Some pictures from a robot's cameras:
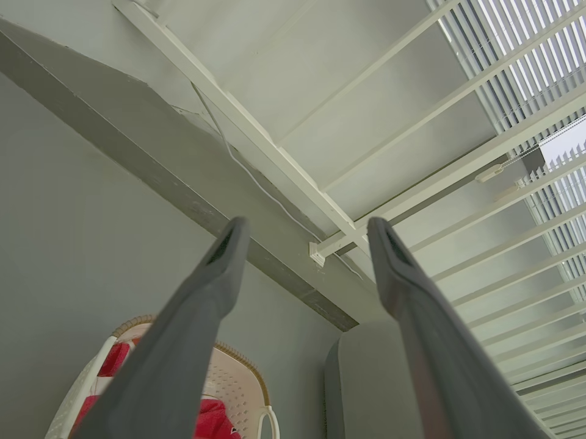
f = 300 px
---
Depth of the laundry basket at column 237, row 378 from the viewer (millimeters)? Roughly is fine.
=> 524 mm
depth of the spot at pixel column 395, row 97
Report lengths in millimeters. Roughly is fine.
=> 933 mm
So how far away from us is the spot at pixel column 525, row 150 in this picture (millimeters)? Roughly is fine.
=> 843 mm
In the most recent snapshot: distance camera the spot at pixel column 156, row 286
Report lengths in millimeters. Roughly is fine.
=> 606 mm
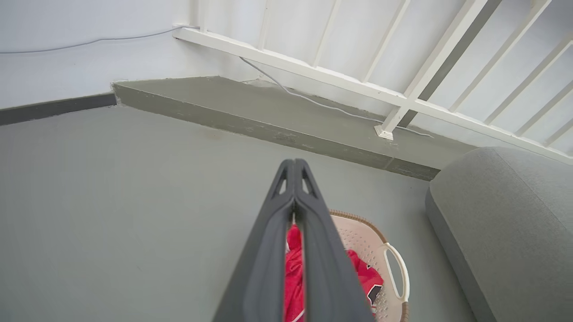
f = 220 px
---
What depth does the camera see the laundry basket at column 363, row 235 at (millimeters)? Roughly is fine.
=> 498 mm
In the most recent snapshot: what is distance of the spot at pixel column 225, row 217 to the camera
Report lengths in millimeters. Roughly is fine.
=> 551 mm
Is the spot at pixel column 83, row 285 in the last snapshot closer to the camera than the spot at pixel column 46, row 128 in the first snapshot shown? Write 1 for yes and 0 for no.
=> 1
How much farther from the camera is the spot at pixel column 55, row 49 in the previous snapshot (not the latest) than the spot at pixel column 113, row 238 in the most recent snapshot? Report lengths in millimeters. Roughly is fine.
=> 169 mm
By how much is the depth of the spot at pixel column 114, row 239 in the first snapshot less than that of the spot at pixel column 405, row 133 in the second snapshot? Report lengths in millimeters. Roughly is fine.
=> 445 mm
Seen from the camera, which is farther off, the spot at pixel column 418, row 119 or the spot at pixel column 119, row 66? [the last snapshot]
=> the spot at pixel column 418, row 119
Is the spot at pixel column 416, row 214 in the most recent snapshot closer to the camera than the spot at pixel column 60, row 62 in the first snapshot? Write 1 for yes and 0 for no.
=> 0
